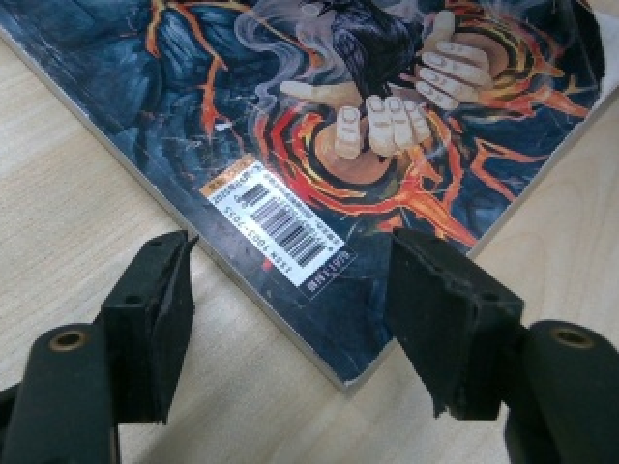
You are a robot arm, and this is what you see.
* **measured depth of the white barcode label (mm):** 122
* **the white barcode label longest visible dimension (mm):** 41
